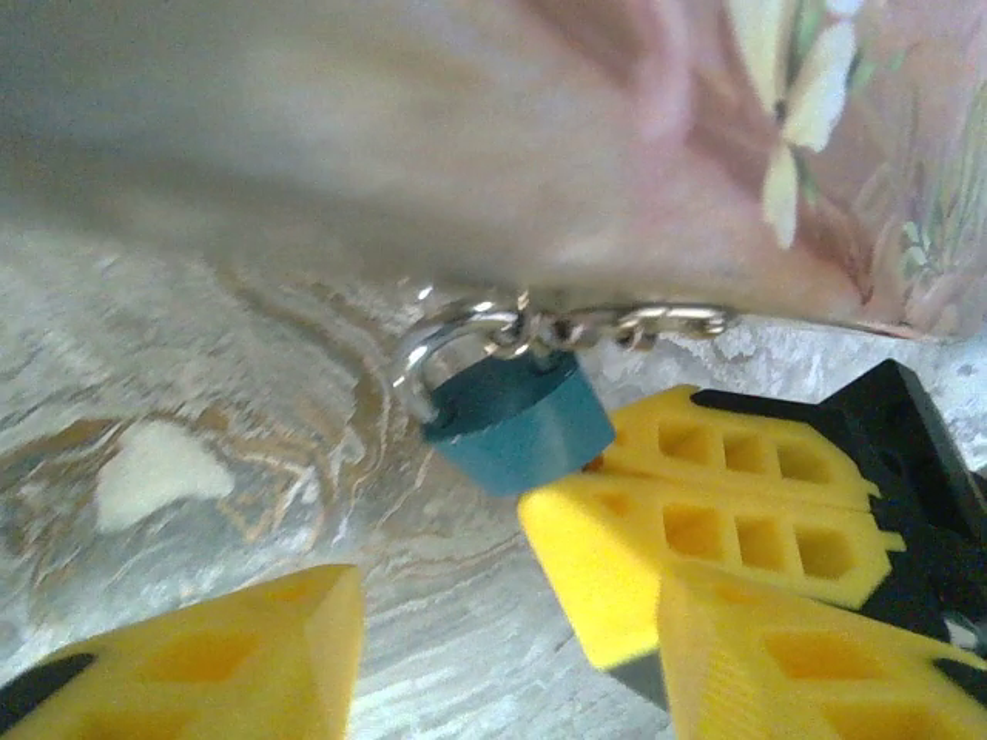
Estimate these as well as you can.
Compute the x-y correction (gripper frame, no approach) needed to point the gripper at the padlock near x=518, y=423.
Right: 0.1 cm and up: 2.4 cm
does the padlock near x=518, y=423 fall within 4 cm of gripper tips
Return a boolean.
True
